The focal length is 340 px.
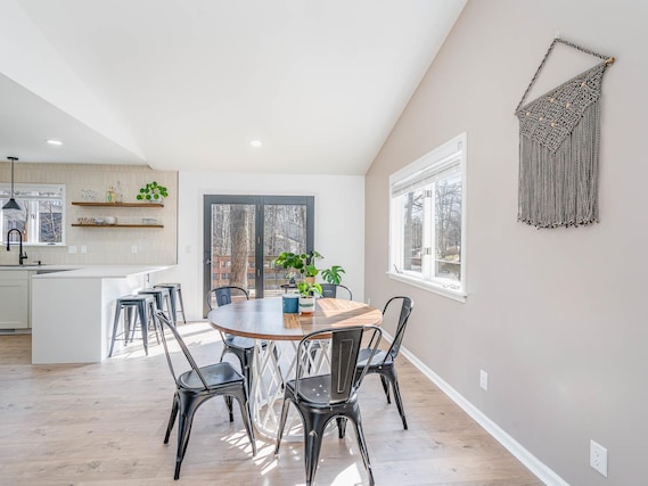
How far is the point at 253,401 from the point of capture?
223 centimetres

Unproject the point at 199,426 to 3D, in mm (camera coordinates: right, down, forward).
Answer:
(-826, 1214, 2224)

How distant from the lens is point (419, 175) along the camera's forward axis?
3418 millimetres

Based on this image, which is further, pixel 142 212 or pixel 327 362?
pixel 142 212

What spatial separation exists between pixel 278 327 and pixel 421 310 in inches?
70.6

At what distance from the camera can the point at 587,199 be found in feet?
5.16

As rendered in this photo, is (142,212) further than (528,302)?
Yes

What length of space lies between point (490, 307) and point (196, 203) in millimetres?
4146

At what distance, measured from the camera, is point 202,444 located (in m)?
2.03

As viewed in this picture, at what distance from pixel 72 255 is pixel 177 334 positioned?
13.6 feet

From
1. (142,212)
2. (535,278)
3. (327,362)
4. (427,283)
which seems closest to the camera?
(535,278)

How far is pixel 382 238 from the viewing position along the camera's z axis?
4.57m

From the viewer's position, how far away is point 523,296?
2013 millimetres

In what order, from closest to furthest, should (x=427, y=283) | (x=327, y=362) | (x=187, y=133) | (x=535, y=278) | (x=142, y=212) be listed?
(x=535, y=278) < (x=327, y=362) < (x=427, y=283) < (x=187, y=133) < (x=142, y=212)

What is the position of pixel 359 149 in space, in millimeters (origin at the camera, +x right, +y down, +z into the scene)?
(462, -1250, 4585)

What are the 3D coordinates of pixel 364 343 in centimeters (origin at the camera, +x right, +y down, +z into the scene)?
(44, 109, 374)

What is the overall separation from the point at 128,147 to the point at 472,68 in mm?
3790

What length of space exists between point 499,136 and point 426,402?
6.44ft

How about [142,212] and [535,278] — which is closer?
[535,278]

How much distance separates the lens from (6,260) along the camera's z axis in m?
4.59

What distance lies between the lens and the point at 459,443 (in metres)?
2.11

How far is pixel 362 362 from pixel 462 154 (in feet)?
5.54

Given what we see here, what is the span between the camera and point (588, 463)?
62.4 inches
